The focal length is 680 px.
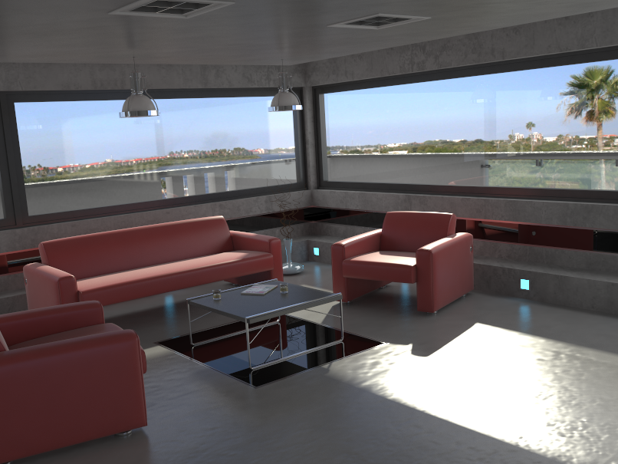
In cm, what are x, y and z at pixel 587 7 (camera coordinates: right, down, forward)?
(210, -169, 523)

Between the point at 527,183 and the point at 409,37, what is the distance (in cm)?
226

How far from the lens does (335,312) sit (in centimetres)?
695

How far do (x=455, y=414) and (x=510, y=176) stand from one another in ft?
13.1

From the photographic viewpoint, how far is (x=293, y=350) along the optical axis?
582cm

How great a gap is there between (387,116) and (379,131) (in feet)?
0.80

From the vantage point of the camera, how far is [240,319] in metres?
5.42

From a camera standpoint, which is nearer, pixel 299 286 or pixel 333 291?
pixel 299 286

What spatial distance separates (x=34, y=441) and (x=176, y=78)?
18.2 ft

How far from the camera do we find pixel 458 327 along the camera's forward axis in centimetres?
625

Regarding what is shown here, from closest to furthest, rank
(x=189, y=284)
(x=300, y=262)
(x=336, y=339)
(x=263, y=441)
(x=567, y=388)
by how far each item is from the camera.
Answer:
(x=263, y=441)
(x=567, y=388)
(x=336, y=339)
(x=189, y=284)
(x=300, y=262)

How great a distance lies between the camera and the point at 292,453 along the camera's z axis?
3.96 metres

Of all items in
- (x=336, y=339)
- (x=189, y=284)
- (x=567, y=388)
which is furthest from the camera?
(x=189, y=284)

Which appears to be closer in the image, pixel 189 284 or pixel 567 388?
pixel 567 388

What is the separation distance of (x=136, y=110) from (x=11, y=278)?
2.56 m

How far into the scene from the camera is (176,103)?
873 cm

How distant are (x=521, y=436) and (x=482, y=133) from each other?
458 cm

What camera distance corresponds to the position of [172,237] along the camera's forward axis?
7.74m

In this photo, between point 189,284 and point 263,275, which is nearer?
point 189,284

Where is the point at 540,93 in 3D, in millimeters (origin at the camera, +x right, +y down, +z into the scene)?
(2439, -1463, 7302)

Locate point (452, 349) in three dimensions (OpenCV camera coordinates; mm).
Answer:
(1190, 972, 5647)

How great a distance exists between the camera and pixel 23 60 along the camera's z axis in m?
6.26

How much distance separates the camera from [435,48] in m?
8.03
